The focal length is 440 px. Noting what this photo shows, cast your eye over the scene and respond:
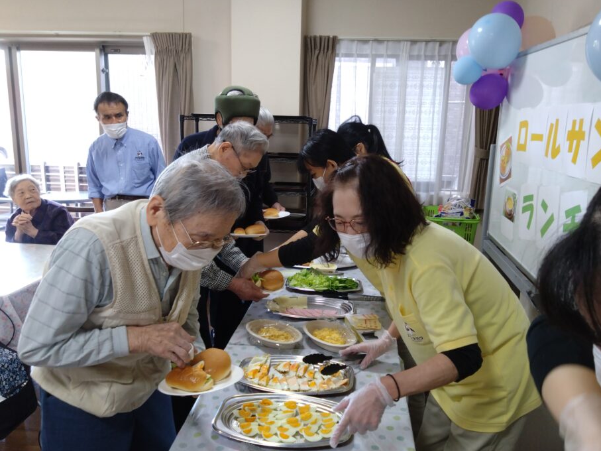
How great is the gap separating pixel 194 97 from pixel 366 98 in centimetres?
182

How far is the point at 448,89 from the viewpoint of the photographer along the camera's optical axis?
4.37m

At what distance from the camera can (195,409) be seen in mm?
1241

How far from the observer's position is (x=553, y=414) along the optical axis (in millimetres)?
680

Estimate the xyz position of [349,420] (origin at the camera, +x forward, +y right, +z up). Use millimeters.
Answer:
(1070, 120, -474)

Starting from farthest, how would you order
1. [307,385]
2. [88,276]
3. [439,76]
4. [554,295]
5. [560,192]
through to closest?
[439,76] → [560,192] → [307,385] → [88,276] → [554,295]

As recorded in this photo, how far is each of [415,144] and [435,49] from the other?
946 millimetres

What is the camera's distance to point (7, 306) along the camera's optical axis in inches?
92.1

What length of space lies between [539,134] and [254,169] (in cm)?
157

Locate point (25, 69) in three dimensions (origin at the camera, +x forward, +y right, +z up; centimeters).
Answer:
(491, -304, 172)

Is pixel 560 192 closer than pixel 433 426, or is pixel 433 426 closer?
pixel 433 426

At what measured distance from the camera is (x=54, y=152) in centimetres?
511

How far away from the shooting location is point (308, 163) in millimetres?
2166

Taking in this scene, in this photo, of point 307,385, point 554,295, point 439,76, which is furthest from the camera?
point 439,76

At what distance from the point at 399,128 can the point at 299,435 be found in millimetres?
3831

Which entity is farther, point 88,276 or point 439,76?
point 439,76

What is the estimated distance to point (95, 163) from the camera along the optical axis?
148 inches

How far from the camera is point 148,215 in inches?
45.5

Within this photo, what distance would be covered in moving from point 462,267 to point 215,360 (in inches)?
28.9

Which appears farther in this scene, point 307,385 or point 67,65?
point 67,65

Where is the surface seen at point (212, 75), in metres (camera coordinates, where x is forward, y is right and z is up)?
(4.65, -0.93, 1.58)

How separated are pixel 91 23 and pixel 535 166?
4.54 m

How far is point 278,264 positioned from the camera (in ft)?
6.60
